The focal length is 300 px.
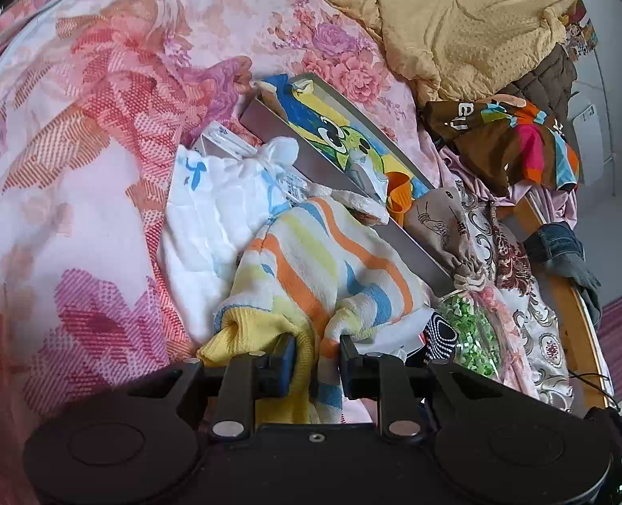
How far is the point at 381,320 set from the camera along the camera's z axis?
0.165m

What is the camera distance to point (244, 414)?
0.063 meters

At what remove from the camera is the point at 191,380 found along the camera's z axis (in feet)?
0.249

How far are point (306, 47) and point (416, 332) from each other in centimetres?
58.6

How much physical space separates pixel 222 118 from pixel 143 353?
0.833ft

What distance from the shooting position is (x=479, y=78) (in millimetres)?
696

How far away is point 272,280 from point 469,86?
0.892m

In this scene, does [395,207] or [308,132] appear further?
[308,132]

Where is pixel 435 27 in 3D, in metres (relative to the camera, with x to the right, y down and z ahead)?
(0.404, -0.758, 0.732)

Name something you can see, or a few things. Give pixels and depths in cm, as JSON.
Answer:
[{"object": "beige drawstring pouch", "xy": [442, 230], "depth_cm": 38.0}, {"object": "blue cartoon cloth", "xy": [333, 118], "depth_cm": 47.7}, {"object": "grey open box", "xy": [313, 158], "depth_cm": 29.8}, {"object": "white printed cloth", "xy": [209, 218], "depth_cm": 15.2}, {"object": "yellow blanket", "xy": [474, 41], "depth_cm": 69.0}, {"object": "pink floral bedsheet", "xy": [93, 174], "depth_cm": 7.8}]

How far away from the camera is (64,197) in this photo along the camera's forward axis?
0.069m

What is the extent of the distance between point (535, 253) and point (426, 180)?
317 millimetres

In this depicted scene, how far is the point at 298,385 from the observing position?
121 mm

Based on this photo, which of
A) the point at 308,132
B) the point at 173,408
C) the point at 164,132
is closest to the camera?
the point at 173,408

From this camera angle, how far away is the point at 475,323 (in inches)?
13.04

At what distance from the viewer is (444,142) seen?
2.311ft

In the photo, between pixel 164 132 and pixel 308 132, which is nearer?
pixel 164 132

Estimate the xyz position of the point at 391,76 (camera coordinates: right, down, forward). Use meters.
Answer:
(0.207, -0.467, 0.675)
